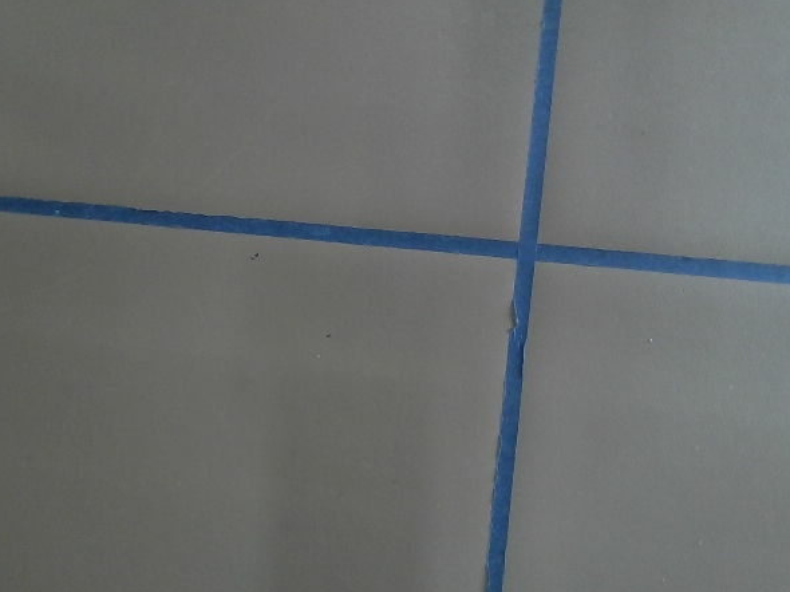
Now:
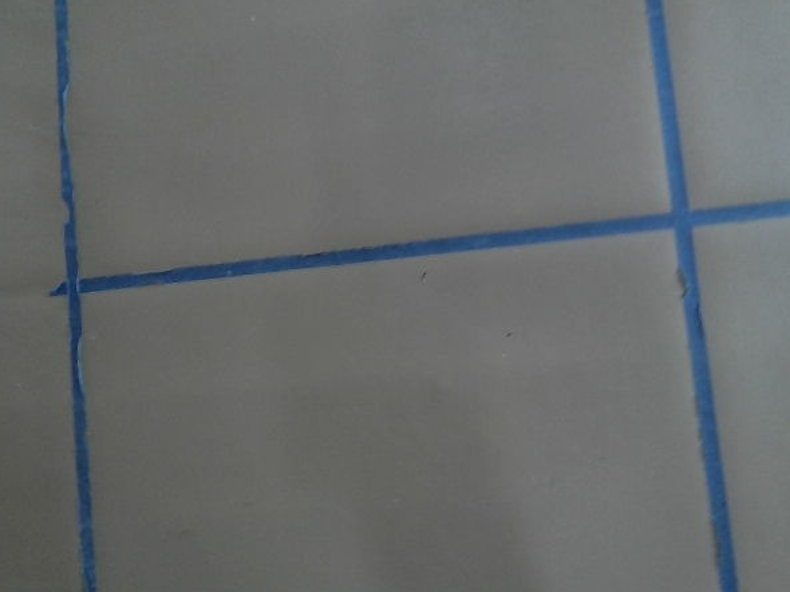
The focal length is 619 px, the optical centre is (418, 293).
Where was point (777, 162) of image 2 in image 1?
[635, 212]
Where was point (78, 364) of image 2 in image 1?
out of view
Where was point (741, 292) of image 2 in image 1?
[569, 339]
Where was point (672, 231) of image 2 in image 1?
[515, 261]
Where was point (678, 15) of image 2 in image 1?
[570, 37]
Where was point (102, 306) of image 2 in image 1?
out of view
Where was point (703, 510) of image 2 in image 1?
[483, 553]
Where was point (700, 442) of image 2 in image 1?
[495, 484]
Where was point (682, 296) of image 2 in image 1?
[509, 331]
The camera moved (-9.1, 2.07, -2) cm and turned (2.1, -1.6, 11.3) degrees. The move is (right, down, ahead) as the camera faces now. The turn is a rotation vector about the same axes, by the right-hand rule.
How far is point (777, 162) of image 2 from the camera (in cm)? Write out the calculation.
In image 1: (635, 212)
Lens distortion: small
Corrected for the turn = (635, 212) rotated by (-2.1, 1.6, -11.3) degrees = (635, 191)
Parallax in x = 635 − 777 = -142 px
Pixels from centre = 635 − 418 = 217 px
Depth = (focal length × move right − pixels from centre × move ahead) ÷ parallax = (619 × (-9.1) − 217 × (-2)) ÷ (-142) = (-5632.9 − (-434)) ÷ (-142) = -5198.9 ÷ (-142) = 36.6 cm
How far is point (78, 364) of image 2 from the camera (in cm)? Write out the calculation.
In image 1: out of view, so can't triangulate
Depth by eye ≈ 42.2 cm
